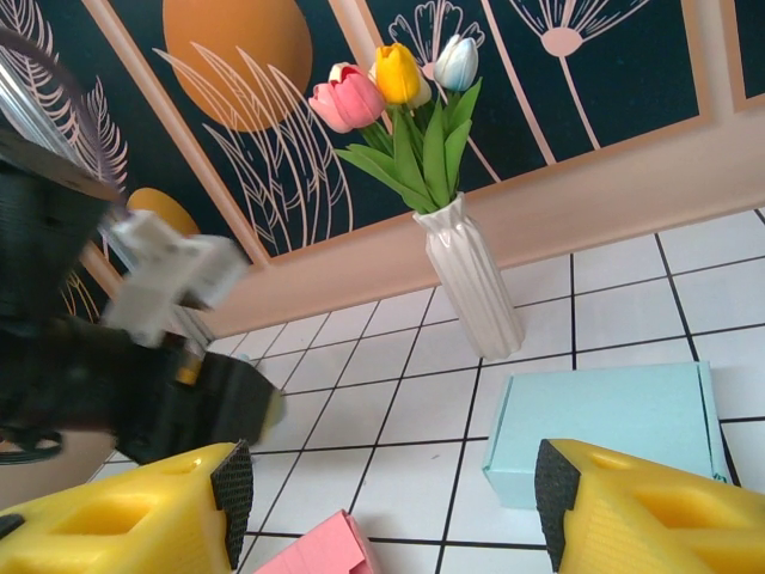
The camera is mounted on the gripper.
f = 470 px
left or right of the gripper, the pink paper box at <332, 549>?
Left
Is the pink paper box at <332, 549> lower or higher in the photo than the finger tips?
Lower
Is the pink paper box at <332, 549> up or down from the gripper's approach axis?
Down
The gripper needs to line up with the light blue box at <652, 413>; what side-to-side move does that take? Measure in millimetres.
185 millimetres to the right
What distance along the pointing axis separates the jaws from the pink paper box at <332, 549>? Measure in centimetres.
~16.4 centimetres
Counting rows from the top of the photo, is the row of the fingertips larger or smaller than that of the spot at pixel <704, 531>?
Smaller
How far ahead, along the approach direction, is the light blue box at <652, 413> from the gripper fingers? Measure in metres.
~0.187 metres
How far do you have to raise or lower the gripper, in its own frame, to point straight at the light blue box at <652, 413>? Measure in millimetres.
148 millimetres down
